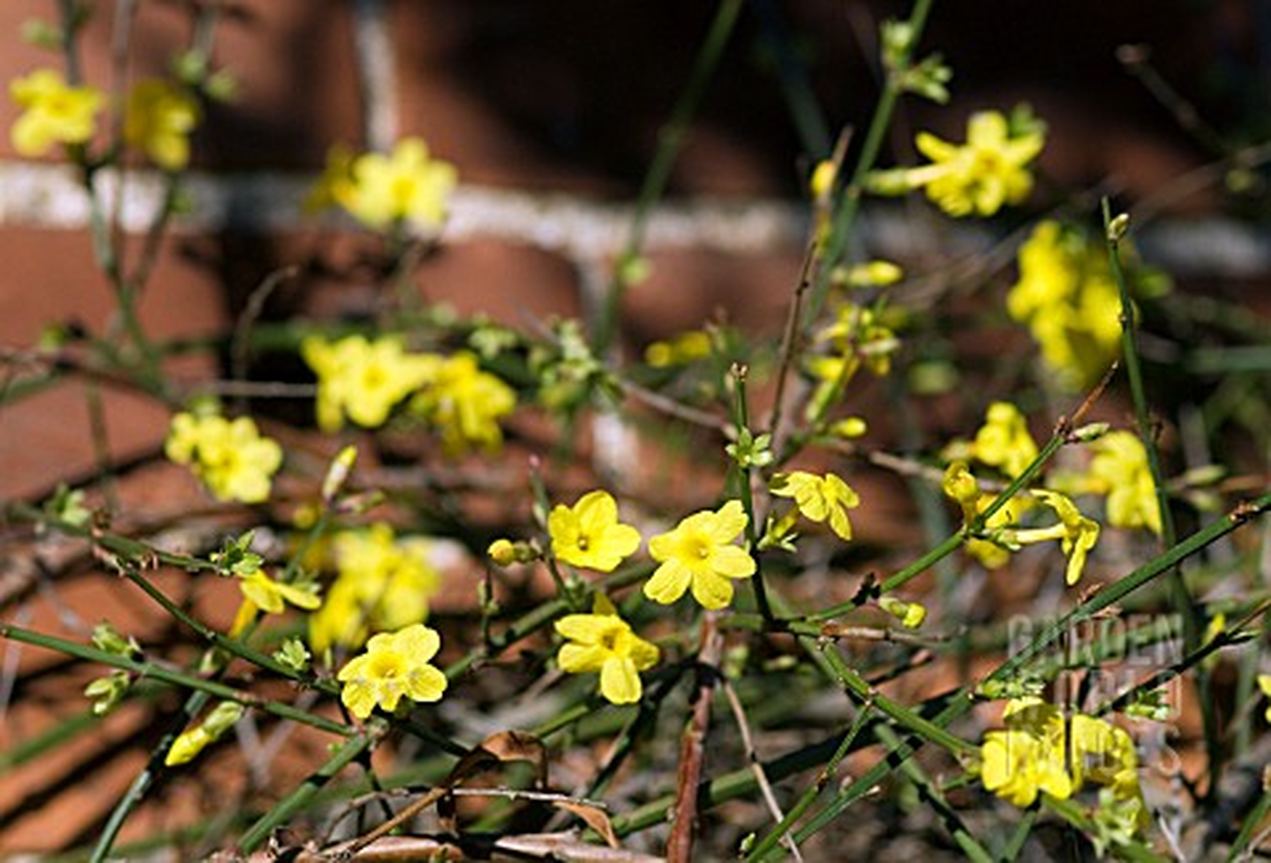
To fit around the winter jasmine flower seen at (700, 557), the fingers should spread 0.023 m.
The estimated depth of the winter jasmine flower seen at (700, 557) from the camera is 0.491 m.
The real-world distance between the winter jasmine flower seen at (700, 557) and the green stem seen at (1161, 491) is approximately 0.094 m.
